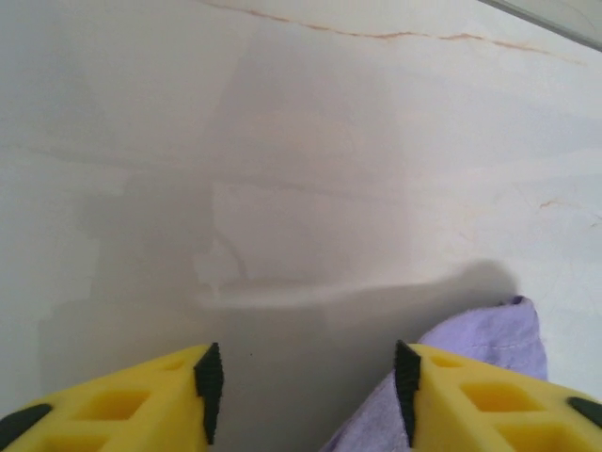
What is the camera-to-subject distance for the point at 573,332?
0.505ft

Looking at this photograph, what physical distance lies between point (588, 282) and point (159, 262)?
0.17 meters

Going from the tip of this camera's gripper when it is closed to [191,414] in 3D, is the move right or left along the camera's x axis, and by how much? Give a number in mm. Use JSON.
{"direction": "left", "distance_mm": 23}

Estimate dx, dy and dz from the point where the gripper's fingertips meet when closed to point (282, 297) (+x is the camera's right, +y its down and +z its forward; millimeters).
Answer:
(-7, -14, 13)

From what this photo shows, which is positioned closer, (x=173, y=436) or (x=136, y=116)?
(x=173, y=436)

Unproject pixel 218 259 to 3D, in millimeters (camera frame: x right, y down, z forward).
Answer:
(-22, 9, 100)

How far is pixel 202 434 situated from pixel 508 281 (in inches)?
4.69

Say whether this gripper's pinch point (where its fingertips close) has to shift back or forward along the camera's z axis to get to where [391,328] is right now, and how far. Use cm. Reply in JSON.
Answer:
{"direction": "forward", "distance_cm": 2.7}

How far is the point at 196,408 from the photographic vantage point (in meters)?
0.07

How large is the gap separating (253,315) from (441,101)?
9.4 cm

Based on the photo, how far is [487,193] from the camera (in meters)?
0.14

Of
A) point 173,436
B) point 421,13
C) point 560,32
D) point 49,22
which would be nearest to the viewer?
point 173,436

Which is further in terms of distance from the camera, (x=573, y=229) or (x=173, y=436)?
(x=573, y=229)

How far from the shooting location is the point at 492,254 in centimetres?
13.6

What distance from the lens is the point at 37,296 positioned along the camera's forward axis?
0.09 metres

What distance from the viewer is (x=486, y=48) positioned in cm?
13.3

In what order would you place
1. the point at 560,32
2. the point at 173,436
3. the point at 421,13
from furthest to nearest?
the point at 560,32 > the point at 421,13 > the point at 173,436

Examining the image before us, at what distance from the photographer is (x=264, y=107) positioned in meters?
0.10

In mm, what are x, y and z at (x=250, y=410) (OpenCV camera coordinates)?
(-14, 52, 104)

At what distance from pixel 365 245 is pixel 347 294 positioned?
0.053ft

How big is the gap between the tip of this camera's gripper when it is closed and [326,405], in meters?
0.03

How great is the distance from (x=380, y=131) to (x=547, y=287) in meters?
0.10

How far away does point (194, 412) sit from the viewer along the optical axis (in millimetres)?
74

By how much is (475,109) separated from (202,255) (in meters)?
0.11

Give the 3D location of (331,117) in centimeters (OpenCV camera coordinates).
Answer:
(0.9, -3.2, 11.1)

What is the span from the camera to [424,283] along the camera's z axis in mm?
125

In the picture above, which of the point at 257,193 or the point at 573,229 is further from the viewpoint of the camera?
the point at 573,229
